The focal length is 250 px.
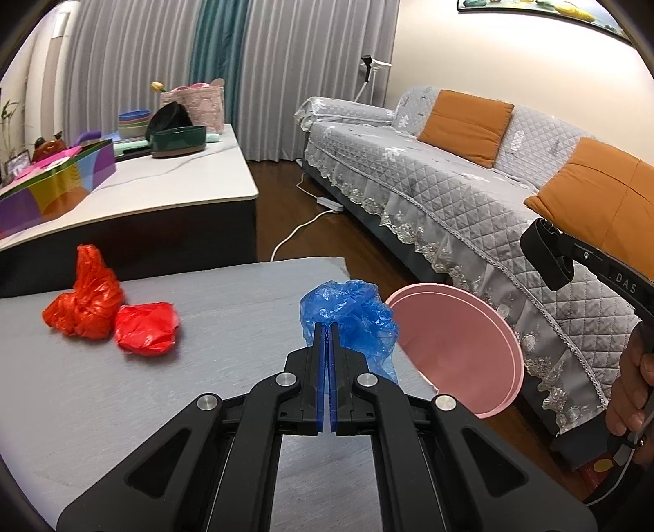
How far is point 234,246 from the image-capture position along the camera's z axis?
0.313m

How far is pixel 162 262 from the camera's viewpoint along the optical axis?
27.8 cm

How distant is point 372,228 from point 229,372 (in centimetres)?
87.8

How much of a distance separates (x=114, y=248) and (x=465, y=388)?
0.632 m

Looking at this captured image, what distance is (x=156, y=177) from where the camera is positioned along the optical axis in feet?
1.074

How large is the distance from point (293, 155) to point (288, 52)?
0.953 m

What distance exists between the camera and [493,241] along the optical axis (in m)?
0.501

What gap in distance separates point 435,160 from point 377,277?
1.494ft

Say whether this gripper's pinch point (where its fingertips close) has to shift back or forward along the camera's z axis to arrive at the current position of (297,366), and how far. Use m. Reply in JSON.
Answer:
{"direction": "back", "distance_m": 0.043}

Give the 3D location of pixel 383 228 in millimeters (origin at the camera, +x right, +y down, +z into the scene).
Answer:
(210, -145, 925)

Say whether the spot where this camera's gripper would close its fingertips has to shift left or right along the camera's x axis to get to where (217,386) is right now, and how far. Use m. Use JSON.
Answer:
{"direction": "left", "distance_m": 0.098}

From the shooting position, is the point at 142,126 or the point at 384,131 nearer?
the point at 142,126

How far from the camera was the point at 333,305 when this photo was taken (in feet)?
0.424

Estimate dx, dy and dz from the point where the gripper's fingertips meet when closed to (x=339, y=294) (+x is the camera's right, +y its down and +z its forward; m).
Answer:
(0.006, -0.020, 0.003)

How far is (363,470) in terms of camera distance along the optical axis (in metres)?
0.147

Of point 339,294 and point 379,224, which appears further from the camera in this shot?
point 379,224

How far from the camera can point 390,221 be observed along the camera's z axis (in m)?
0.838

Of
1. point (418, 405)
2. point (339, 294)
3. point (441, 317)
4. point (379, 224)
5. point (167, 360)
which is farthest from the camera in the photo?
point (379, 224)

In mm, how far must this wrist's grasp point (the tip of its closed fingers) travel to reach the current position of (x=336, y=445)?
113

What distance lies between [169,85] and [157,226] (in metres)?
1.945

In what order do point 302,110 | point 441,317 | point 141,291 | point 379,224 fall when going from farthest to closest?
point 302,110
point 379,224
point 441,317
point 141,291

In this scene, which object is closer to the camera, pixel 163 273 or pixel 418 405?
pixel 418 405

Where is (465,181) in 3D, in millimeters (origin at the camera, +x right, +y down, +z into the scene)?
(366, -227, 569)

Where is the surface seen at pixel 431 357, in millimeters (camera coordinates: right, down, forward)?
(221, 193, 479)

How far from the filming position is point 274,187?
149.4cm

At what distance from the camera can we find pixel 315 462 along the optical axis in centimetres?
15.1

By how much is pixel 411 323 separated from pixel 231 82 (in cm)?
202.2
